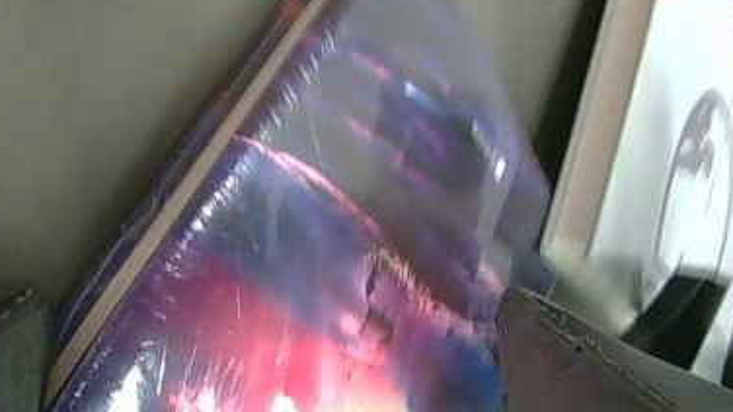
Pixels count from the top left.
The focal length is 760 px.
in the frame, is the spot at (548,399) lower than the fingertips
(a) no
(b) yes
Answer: b
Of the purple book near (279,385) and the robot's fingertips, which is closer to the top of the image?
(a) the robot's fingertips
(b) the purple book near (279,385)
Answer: a
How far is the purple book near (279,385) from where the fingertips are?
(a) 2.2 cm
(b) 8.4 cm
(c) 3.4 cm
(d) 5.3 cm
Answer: c
